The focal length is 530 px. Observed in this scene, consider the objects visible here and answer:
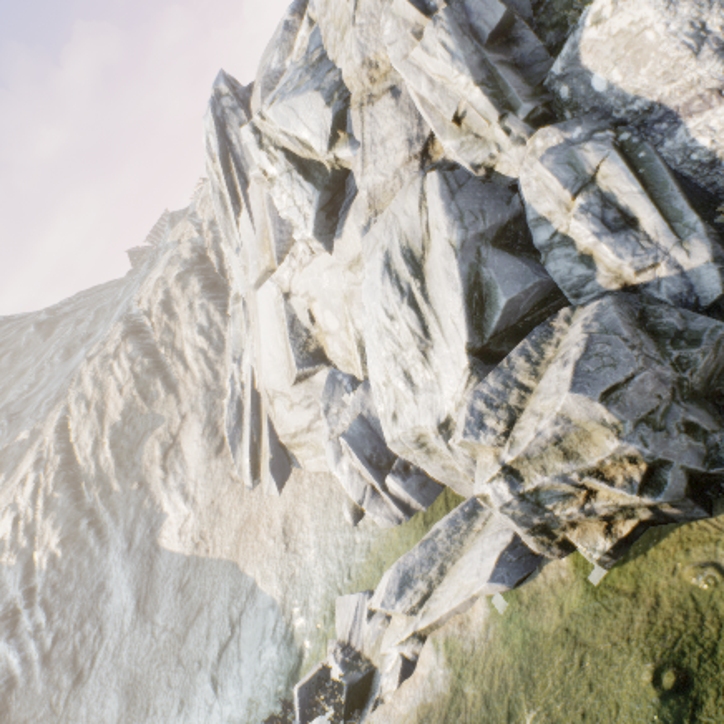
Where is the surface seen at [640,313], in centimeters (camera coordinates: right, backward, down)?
(395, -759, -72)

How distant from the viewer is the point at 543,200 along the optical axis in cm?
889

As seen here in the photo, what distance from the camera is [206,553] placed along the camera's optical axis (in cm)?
2279

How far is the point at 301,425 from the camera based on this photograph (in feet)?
63.6

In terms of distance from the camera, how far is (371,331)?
12.8 metres

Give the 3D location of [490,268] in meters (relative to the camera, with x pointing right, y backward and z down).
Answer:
(2.30, -9.47, -1.70)

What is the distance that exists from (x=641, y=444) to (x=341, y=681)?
28.7 feet

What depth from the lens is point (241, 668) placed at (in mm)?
16986

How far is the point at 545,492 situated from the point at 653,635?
196 cm

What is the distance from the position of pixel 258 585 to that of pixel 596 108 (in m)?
17.3

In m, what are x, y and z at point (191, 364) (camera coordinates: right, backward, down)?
(-10.25, -31.84, 0.08)

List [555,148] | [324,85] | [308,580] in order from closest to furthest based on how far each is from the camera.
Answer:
[555,148], [324,85], [308,580]

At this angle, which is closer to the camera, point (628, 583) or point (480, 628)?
point (628, 583)

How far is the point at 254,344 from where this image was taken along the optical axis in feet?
73.4

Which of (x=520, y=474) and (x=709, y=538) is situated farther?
(x=520, y=474)

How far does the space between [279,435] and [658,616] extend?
16.0 meters

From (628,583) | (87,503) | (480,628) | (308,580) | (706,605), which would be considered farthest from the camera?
(87,503)

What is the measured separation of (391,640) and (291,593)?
20.7 ft

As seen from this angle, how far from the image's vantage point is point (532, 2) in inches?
361

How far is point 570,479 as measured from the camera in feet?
23.6

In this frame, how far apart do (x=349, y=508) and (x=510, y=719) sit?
874 centimetres

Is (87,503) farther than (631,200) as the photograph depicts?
Yes

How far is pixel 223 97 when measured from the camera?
2103 cm
